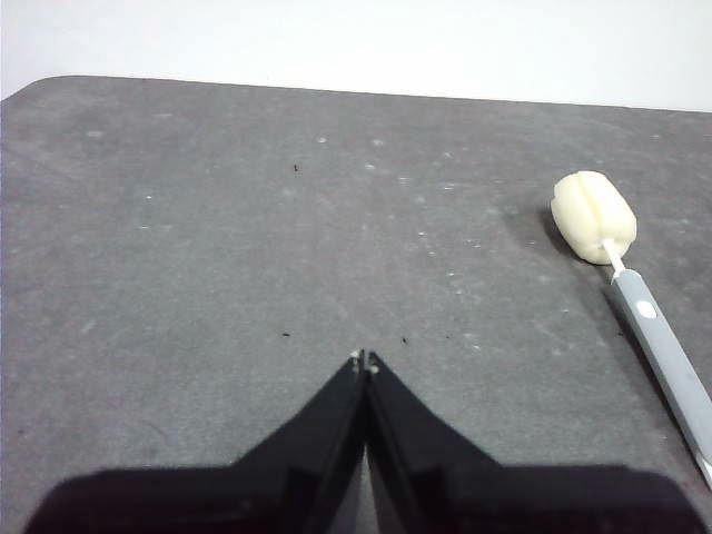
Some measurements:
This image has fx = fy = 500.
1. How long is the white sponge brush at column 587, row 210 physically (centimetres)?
About 8.0 cm.
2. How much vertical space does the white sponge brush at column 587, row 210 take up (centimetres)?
About 5.2 cm.
